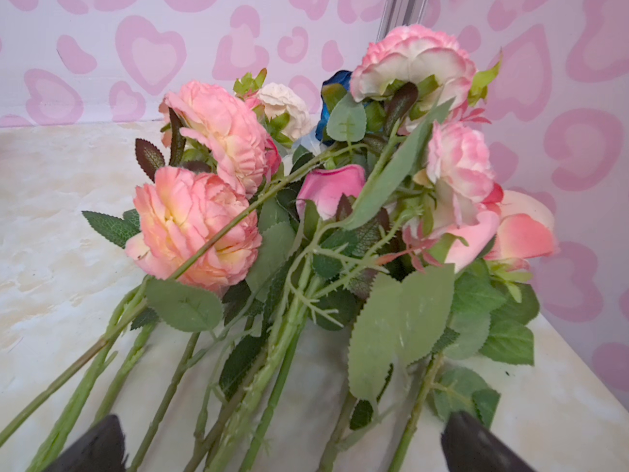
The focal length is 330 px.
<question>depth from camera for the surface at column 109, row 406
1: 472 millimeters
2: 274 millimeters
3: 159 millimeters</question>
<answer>3</answer>
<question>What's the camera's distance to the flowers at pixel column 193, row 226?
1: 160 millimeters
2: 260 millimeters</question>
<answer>1</answer>
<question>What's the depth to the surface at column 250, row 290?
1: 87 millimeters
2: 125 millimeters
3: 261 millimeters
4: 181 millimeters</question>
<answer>4</answer>
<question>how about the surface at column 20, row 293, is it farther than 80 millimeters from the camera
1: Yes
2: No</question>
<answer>1</answer>
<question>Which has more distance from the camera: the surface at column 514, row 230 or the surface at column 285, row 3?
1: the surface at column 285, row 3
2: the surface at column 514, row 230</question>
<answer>1</answer>
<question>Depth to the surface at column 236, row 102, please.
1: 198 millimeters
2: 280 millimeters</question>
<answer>1</answer>
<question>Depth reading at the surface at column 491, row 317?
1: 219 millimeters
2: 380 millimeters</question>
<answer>1</answer>
